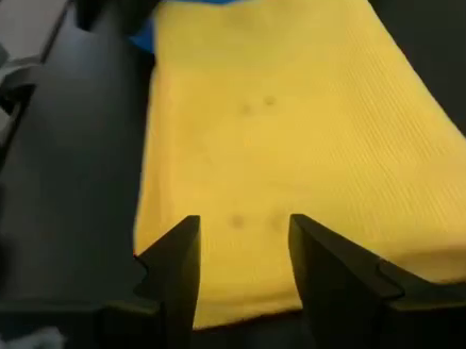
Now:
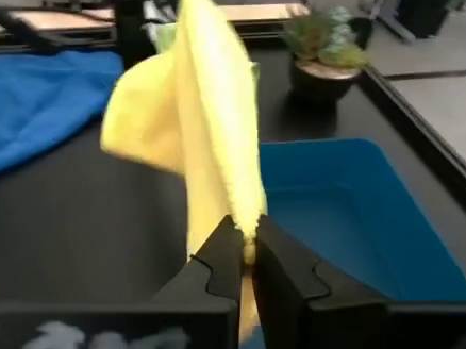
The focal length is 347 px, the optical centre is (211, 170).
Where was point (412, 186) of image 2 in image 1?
out of view
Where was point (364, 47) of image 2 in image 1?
out of view
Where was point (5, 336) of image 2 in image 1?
on the gripper
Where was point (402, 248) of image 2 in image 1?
out of view
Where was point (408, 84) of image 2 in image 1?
out of view
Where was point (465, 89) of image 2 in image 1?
out of view
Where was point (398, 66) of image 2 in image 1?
out of view
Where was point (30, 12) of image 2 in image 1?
out of view
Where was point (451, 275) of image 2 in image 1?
out of view
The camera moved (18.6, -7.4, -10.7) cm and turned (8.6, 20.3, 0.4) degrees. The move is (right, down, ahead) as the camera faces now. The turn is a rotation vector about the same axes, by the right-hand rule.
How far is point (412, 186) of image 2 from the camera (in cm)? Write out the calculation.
In image 1: out of view, so can't triangulate
Depth ≈ 40.5 cm
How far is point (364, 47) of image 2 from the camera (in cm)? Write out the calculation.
In image 1: out of view, so can't triangulate
Depth ≈ 64.5 cm
